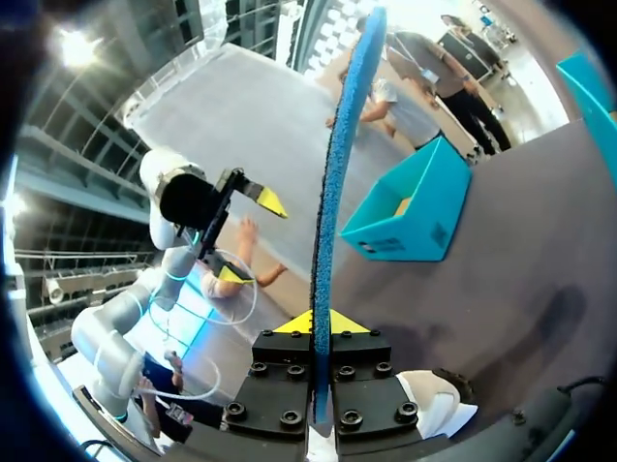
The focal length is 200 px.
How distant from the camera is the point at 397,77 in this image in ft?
4.96

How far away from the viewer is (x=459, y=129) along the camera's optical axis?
1.56m

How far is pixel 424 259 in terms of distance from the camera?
409 millimetres

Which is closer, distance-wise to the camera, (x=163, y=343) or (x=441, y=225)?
(x=441, y=225)

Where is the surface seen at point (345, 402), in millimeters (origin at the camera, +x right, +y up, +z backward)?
(10, -53, -46)

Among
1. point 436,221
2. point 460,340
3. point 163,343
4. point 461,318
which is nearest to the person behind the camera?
point 460,340

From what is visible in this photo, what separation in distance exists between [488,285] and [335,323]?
0.959 ft

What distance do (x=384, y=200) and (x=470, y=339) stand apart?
631mm

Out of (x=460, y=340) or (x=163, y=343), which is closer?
(x=460, y=340)

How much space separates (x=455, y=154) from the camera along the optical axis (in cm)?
41.2

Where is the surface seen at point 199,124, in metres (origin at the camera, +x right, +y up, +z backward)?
(-0.631, 0.605, -0.925)

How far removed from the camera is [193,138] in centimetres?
92.2

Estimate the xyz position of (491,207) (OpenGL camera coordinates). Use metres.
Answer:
(0.375, 0.052, -0.293)

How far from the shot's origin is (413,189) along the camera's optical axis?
0.67 m

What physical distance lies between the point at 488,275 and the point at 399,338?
20.2 cm

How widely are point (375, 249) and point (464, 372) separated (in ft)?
1.42

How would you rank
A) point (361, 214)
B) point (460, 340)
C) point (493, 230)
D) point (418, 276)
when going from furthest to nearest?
point (361, 214) > point (418, 276) > point (493, 230) > point (460, 340)

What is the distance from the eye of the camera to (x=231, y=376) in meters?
1.59

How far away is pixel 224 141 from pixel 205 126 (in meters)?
0.17

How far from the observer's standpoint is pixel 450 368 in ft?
0.60

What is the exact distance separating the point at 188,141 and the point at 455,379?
132.5cm

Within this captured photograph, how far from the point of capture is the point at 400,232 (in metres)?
0.40

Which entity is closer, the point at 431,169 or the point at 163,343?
the point at 431,169
